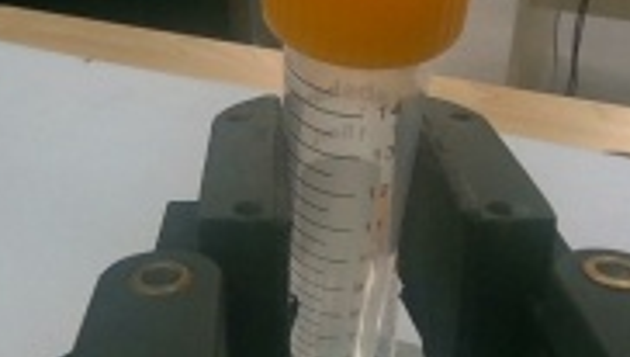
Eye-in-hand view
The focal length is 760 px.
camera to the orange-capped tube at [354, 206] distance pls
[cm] 8.6cm
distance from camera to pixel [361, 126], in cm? 7.5cm
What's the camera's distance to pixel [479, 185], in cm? 8.0cm
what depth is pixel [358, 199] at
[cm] 8.5cm
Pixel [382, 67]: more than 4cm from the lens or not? yes
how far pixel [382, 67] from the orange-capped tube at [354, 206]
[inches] 0.9in
